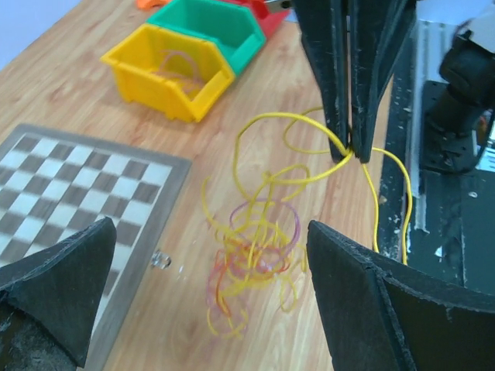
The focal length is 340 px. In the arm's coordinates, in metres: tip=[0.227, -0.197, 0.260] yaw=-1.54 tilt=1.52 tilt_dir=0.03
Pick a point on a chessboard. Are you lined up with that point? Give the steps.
Chessboard: pixel (60, 179)
Going straight down, the gripper lands at: (228, 345)
Gap right in the image ≈ -0.222 m
Gap up in the image ≈ 0.203 m
Image right, in the arm's axes = (cos(yaw), sin(yaw)) = (cos(-1.54), sin(-1.54)) = (0.031, -1.000)
Image up, in the arm's axes = (-sin(yaw), cos(yaw)) = (1.000, 0.031)
Move = gap right * image right + gap up * image up = -0.222 * (0.031, -1.000) + 0.203 * (1.000, 0.031) = (0.196, 0.228) m
Goal = tip + move = (0.227, -0.197) + (0.196, 0.228) = (0.423, 0.031) m
Distance to move = sqrt(0.196^2 + 0.228^2) = 0.301 m
Lined up (within 0.02 m)? 0.301 >= 0.02, so no
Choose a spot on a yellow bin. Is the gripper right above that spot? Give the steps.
Yellow bin: pixel (169, 87)
Going straight down, the gripper lands at: (228, 345)
Gap right in the image ≈ -0.074 m
Gap up in the image ≈ 0.327 m
Image right, in the arm's axes = (cos(yaw), sin(yaw)) = (cos(-1.54), sin(-1.54)) = (0.031, -1.000)
Image up, in the arm's axes = (-sin(yaw), cos(yaw)) = (1.000, 0.031)
Move = gap right * image right + gap up * image up = -0.074 * (0.031, -1.000) + 0.327 * (1.000, 0.031) = (0.325, 0.084) m
Goal = tip + move = (0.227, -0.197) + (0.325, 0.084) = (0.552, -0.113) m
Distance to move = sqrt(0.325^2 + 0.084^2) = 0.336 m
Lined up (within 0.02 m)? 0.336 >= 0.02, so no
